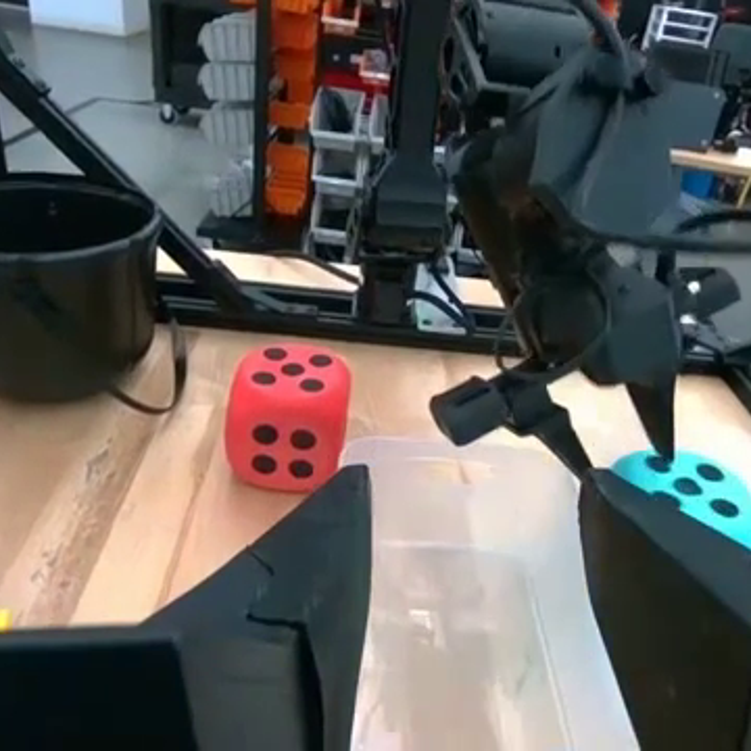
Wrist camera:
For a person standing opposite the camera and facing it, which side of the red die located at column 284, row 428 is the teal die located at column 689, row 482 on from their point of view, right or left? left
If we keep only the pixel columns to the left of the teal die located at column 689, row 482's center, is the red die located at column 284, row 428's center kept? yes
